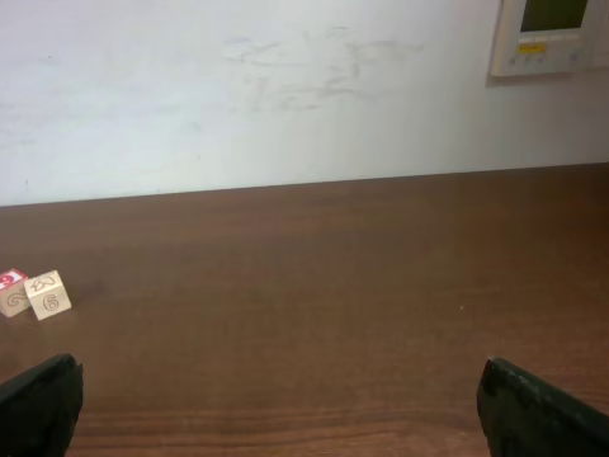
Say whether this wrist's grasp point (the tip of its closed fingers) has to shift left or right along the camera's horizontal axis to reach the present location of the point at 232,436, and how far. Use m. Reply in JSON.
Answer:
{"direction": "left", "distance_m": 0.041}

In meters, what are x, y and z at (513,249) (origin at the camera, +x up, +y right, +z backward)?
(-0.023, 0.226, -0.461)

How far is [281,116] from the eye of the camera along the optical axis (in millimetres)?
586

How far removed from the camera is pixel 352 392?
299 mm

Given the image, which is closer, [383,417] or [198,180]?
[383,417]

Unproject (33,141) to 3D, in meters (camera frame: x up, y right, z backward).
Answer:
(0.125, -0.388, -0.561)

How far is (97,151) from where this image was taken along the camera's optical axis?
57.9cm

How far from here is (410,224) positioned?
0.515m

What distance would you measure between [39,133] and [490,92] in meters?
0.647

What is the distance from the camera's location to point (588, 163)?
2.224 feet

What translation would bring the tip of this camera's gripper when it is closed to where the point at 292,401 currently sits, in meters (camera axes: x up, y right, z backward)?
(-0.089, -0.003, -0.198)

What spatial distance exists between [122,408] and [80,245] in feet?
0.890

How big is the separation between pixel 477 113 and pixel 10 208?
71.0 centimetres

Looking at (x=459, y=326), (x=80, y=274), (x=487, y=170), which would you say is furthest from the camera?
(x=487, y=170)

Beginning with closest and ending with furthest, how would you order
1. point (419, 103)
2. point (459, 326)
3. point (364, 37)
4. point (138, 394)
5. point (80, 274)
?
1. point (138, 394)
2. point (459, 326)
3. point (80, 274)
4. point (364, 37)
5. point (419, 103)

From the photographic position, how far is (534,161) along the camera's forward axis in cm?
66.8

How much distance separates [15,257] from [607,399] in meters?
0.585

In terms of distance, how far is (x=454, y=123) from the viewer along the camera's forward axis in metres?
0.622

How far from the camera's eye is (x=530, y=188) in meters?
0.601

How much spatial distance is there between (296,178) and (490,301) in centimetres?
34.1

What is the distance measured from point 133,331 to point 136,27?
38.8 centimetres

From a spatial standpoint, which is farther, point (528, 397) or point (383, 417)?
point (383, 417)

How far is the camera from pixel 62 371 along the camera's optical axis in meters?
0.084

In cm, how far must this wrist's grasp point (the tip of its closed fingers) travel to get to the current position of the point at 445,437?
22.3

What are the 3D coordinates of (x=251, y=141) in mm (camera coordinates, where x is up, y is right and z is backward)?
(127, -78, -600)

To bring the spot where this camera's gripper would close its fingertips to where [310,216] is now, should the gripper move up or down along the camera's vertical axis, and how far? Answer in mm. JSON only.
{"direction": "up", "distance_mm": 50}

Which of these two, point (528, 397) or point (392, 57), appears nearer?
point (528, 397)
